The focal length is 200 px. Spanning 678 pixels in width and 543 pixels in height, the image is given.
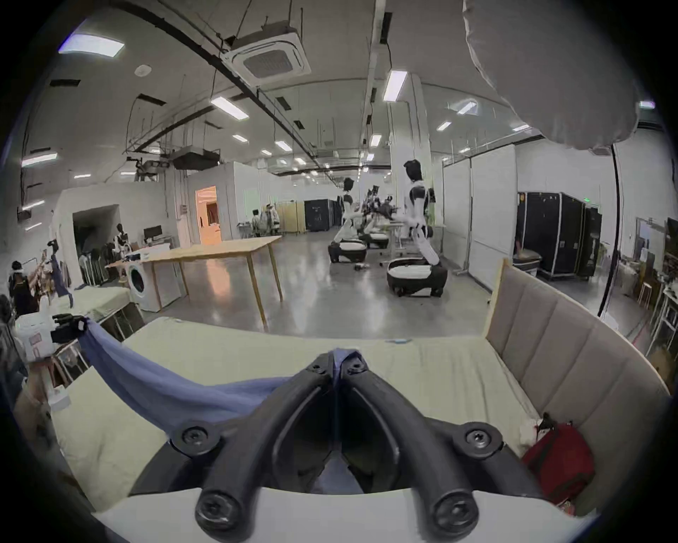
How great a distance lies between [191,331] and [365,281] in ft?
7.450

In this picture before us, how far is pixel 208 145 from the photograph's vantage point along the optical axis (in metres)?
5.729

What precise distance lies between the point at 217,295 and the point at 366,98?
6.051 m

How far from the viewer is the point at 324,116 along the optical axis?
6.292m

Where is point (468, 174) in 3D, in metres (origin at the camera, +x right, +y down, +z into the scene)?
(1.921, -1.447, 2.348)

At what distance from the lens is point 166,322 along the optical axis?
37.90 inches

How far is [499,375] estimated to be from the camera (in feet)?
1.697

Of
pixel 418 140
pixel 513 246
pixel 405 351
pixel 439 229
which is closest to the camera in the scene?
pixel 405 351

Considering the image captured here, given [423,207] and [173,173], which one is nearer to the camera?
[423,207]

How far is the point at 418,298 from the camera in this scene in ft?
7.214

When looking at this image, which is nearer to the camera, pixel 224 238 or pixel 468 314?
pixel 468 314

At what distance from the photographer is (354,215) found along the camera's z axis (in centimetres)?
346.5

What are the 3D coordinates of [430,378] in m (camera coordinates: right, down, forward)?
(0.321, 0.375, 0.594)

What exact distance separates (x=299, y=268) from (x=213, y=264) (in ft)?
8.477

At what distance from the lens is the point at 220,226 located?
644.5 cm

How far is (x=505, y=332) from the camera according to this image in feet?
1.974

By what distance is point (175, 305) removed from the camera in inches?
86.96

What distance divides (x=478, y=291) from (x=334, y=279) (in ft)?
6.653

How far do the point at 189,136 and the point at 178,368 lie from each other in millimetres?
8433

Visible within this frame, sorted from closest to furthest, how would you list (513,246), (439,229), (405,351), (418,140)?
(405,351) → (513,246) → (439,229) → (418,140)

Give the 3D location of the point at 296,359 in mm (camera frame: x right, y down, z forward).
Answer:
(-171, 352, 750)

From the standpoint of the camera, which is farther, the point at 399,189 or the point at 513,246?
the point at 399,189

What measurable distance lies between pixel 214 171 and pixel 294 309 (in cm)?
673.3
